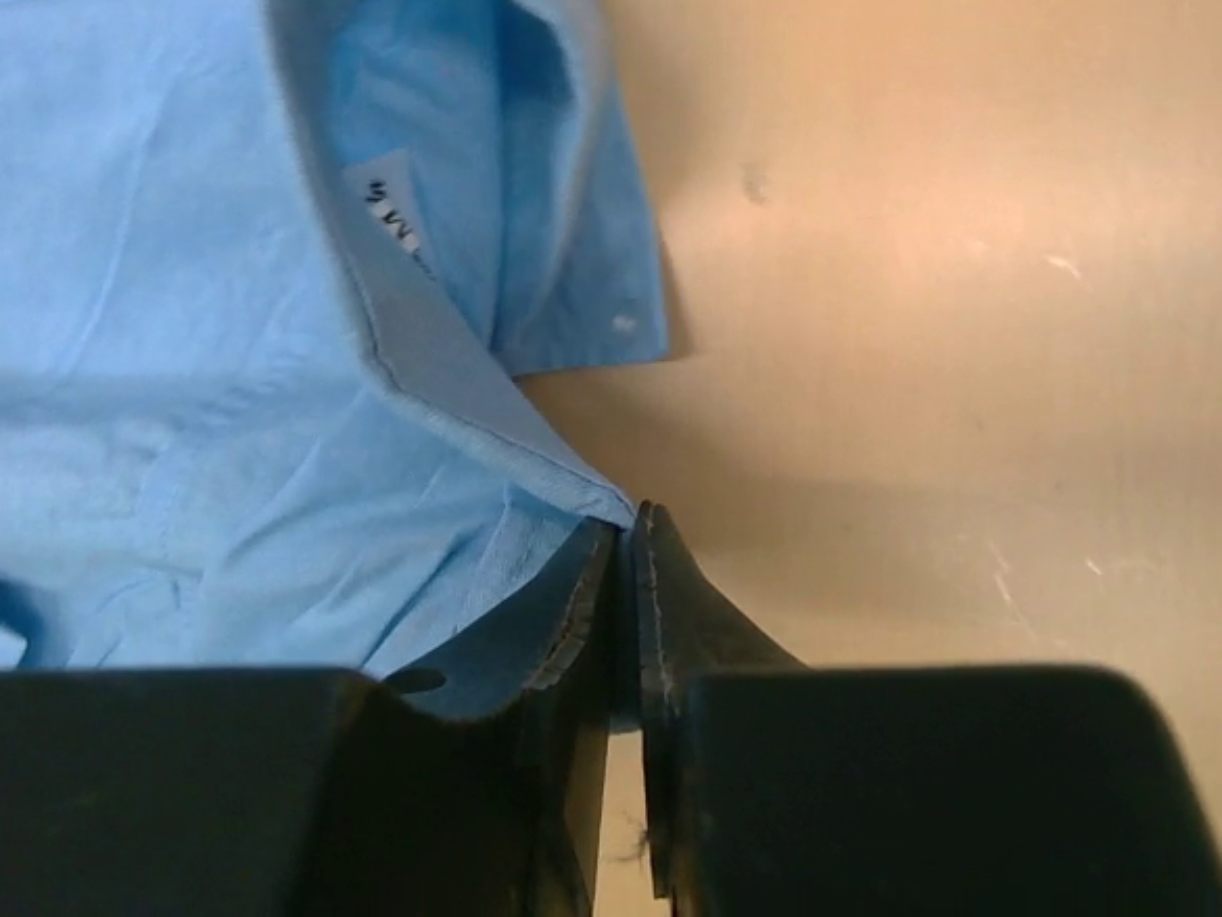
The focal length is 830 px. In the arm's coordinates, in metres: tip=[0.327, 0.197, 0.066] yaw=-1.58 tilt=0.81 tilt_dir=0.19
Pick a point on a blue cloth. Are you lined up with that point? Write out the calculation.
Blue cloth: pixel (182, 456)
Going straight down, the gripper lands at: (629, 528)
Error right in the image ≈ -0.110 m
Error up in the image ≈ 0.009 m
Image right, in the arm's axes = (cos(yaw), sin(yaw)) = (cos(-1.58), sin(-1.58)) = (-0.009, -1.000)
Image up, in the arm's axes = (-sin(yaw), cos(yaw)) = (1.000, -0.009)
Move = error right × image right + error up × image up = -0.110 × (-0.009, -1.000) + 0.009 × (1.000, -0.009) = (0.010, 0.110) m
Target = tip + move = (0.327, 0.197) + (0.010, 0.110) = (0.337, 0.307) m
Distance to move = √(0.010² + 0.110²) = 0.110 m
Lined up (within 0.02 m)? 0.110 ≥ 0.02, so no
